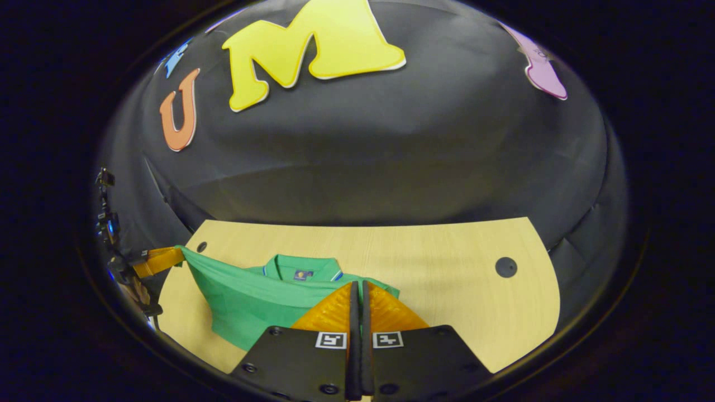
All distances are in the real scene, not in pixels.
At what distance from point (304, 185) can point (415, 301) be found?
337 millimetres

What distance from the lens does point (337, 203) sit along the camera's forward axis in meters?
0.394

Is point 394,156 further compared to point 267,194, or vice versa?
point 267,194

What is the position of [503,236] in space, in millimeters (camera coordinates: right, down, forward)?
(336, 82, 310)

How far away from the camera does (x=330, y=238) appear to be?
40.9cm

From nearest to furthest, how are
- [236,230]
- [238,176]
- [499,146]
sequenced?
[499,146] < [238,176] < [236,230]

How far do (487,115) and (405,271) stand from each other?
0.346 metres

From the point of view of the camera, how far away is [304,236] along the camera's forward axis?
42.5cm

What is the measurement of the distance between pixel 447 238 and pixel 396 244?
0.116 meters

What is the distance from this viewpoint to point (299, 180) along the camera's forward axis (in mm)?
361

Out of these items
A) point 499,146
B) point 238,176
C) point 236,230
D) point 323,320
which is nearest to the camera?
point 323,320

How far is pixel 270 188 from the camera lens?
1.288 feet

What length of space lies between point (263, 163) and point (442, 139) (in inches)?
14.00

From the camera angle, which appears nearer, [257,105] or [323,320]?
[323,320]

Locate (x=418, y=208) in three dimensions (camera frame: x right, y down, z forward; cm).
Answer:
(12.7, 0.8, 36.8)

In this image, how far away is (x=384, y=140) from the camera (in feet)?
0.897

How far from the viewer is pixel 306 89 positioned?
0.228 metres

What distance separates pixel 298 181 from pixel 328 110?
0.592ft

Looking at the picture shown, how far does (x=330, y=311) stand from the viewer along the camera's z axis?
89 millimetres

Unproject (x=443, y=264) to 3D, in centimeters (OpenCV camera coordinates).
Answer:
(16.5, 12.9, 30.0)

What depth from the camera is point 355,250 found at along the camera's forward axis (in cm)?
36.8

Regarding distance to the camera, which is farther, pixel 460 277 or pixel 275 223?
pixel 275 223

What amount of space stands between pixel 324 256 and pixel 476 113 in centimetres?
42.4
